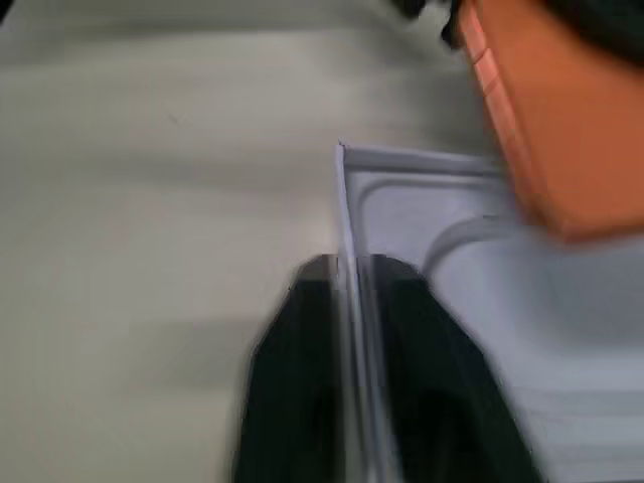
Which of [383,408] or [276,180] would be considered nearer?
[383,408]

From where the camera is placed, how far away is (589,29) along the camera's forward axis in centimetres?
9.3

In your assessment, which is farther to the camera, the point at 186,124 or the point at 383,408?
the point at 186,124

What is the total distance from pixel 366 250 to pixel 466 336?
39mm

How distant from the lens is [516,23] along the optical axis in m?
0.098

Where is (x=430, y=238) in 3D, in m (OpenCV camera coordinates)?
(0.031, -0.001, 0.110)

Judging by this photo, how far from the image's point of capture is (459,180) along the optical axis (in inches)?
4.70

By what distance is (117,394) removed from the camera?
96 mm

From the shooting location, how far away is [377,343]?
0.084 m

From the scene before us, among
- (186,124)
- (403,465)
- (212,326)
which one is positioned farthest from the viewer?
(186,124)

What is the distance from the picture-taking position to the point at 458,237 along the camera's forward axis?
113 millimetres

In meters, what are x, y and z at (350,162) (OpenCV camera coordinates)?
(0.010, -0.023, 0.117)

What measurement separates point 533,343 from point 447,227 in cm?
3.7

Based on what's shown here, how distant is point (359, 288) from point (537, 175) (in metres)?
0.047

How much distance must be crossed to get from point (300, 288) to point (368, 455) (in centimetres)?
3.4

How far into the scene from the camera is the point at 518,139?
90mm

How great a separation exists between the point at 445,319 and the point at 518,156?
1.76 inches

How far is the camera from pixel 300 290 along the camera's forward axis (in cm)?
7.6

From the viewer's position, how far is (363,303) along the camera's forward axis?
0.091m

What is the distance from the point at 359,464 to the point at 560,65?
0.100 m

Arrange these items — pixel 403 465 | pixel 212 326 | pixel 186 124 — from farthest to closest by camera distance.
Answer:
pixel 186 124 → pixel 212 326 → pixel 403 465

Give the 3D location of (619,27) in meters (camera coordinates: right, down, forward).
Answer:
(0.070, -0.050, 0.091)
